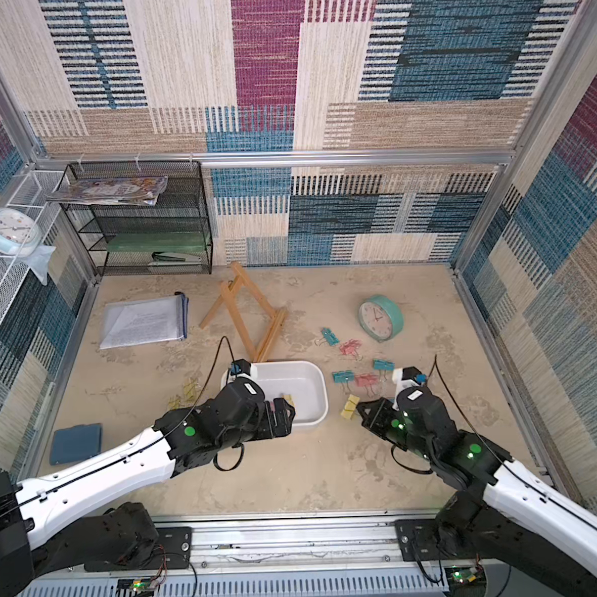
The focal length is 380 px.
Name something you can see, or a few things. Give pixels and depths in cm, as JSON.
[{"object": "teal binder clip", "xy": [330, 337], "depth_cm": 104.4}, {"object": "white wire mesh basket", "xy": [15, 232], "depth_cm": 76.8}, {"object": "magazine on shelf top", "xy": [134, 190], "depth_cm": 87.9}, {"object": "black mesh shelf rack", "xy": [120, 238], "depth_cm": 111.6}, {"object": "black stapler on shelf", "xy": [159, 259], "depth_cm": 112.7}, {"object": "wooden easel stand", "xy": [228, 289], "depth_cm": 87.4}]
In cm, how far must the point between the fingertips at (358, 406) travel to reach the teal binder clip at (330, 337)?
26.6
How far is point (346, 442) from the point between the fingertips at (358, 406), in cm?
12.6
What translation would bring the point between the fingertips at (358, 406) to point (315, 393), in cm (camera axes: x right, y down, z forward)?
-7.3, 0.4, 13.5
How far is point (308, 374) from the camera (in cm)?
92.8
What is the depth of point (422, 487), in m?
0.822
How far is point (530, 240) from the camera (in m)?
0.938
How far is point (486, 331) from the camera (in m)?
1.127
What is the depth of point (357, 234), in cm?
117.3
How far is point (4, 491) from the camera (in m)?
0.425
